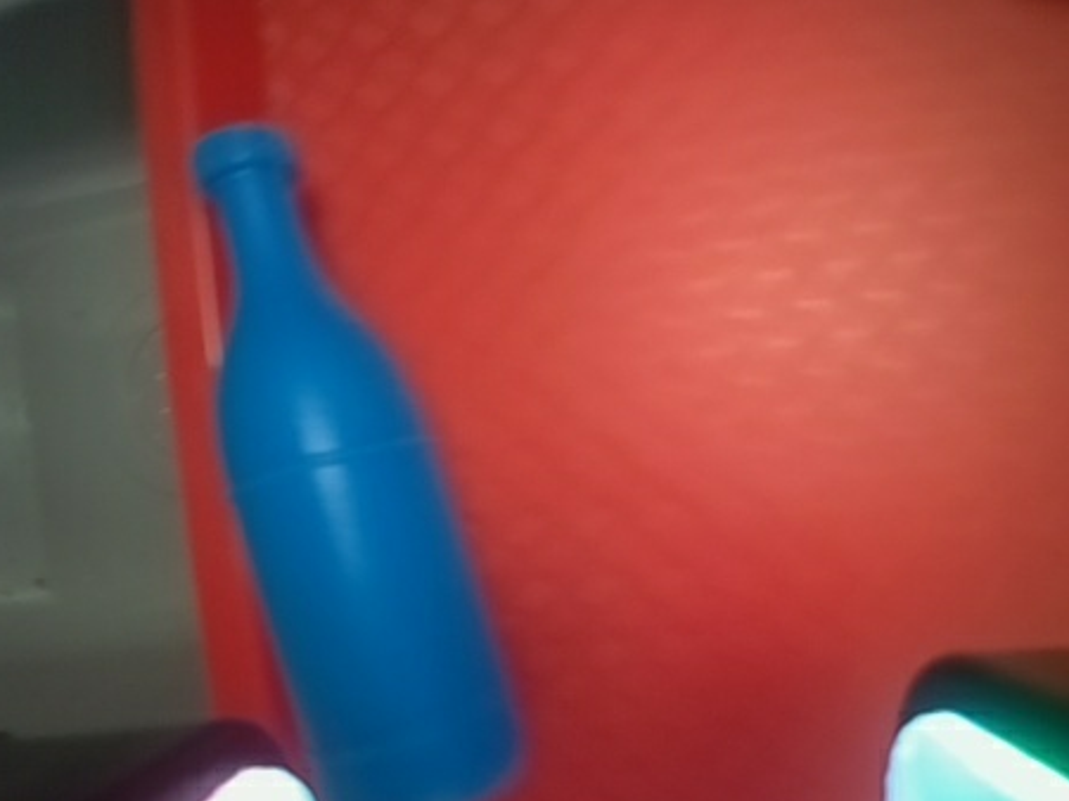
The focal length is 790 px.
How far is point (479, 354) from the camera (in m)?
0.140
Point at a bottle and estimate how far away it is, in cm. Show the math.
Position in the image: (344, 543)
Endpoints: (236, 506), (430, 446)
Size in pixels = √((430 - 236)² + (506 - 446)²) = 203 px
Physical size ≈ 3.1 cm
Depth = focal length × physical size / size in pixels = 790 × 3.1 / 203 = 12.1 cm
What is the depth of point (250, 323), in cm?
11.9
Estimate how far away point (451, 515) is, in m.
0.127
